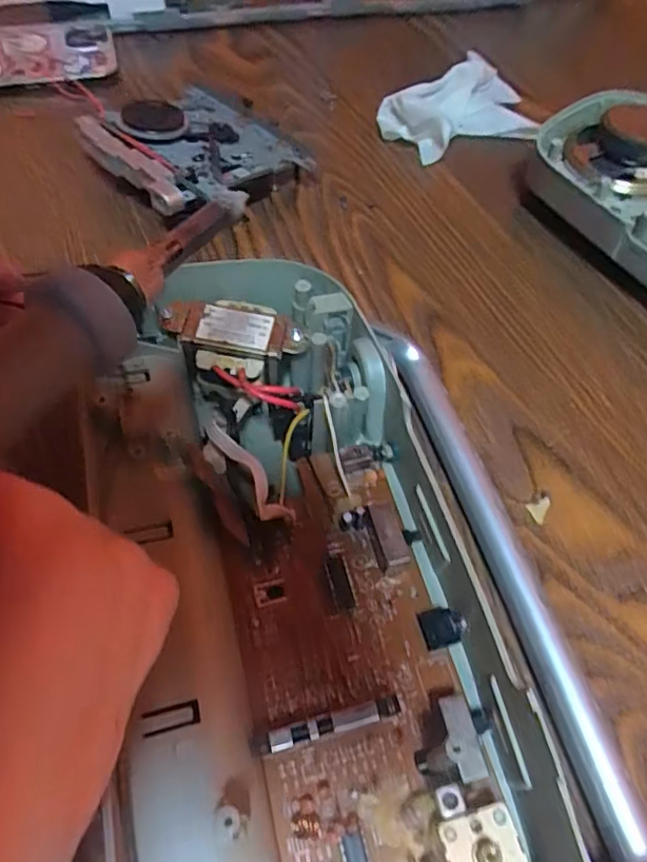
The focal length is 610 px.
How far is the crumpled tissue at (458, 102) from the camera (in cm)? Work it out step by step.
Endpoints: (382, 138), (499, 75)
Physical size ≈ 8.6 cm
Size in pixels = √((499 - 382)² + (138 - 75)²) = 133 px
Depth = focal length · physical size / size in pixels = 610 · 8.6 / 133 = 39.4 cm
